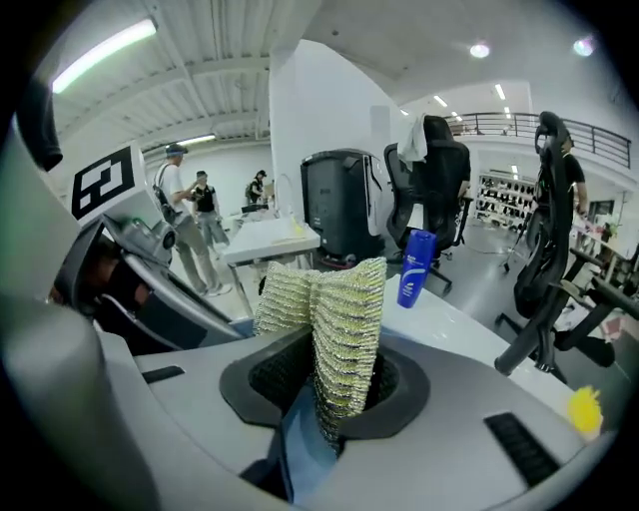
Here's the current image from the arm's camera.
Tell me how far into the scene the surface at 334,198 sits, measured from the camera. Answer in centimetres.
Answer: 117.6
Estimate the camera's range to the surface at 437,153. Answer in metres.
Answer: 0.609
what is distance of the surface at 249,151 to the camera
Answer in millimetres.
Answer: 3249
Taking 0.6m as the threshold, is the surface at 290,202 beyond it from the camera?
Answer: yes
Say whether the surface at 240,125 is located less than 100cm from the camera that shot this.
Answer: no
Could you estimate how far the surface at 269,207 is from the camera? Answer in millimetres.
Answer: 1521
